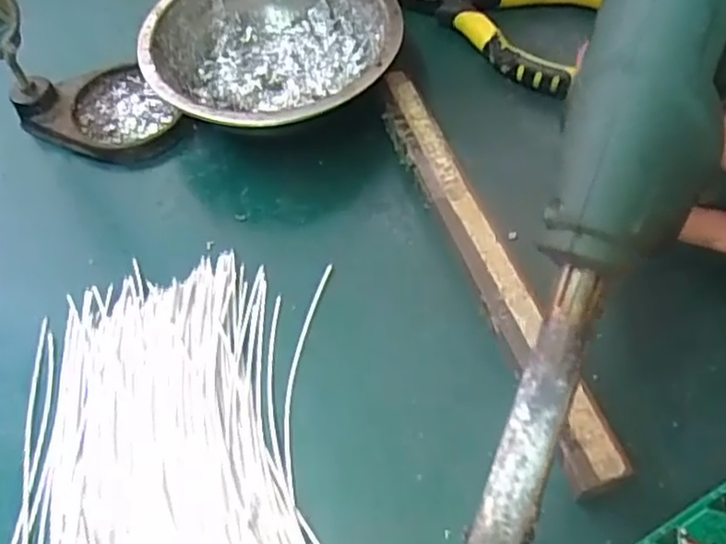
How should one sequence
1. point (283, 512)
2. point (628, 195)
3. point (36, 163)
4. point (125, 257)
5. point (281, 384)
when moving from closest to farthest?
point (628, 195), point (283, 512), point (281, 384), point (125, 257), point (36, 163)

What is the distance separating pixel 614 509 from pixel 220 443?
0.14 m

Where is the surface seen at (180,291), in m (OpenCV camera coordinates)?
(-0.077, 0.008, 0.281)

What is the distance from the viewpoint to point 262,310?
0.29 m

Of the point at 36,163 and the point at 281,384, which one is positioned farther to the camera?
the point at 36,163

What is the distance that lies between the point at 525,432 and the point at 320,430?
0.10 meters

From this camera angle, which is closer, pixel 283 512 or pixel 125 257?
pixel 283 512

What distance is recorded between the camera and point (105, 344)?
27.4cm

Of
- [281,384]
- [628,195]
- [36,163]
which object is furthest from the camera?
[36,163]

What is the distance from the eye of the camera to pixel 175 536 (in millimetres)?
232

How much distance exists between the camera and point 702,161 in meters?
0.18

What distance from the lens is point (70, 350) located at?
27.6cm

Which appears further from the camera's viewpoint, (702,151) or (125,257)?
(125,257)

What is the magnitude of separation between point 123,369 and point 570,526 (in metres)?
0.17

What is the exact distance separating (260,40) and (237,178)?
0.09 meters

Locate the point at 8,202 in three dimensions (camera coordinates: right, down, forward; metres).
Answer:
(-0.175, -0.034, 0.325)

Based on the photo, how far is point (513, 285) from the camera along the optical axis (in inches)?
10.77

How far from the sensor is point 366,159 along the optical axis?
0.33m

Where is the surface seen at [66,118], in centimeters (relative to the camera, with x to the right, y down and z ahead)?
(-15.3, -7.9, 33.7)

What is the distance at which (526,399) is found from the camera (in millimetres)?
183

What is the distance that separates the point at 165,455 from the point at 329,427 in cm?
6.1

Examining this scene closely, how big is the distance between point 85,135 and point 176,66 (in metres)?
0.06

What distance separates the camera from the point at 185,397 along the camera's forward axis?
25.4 centimetres
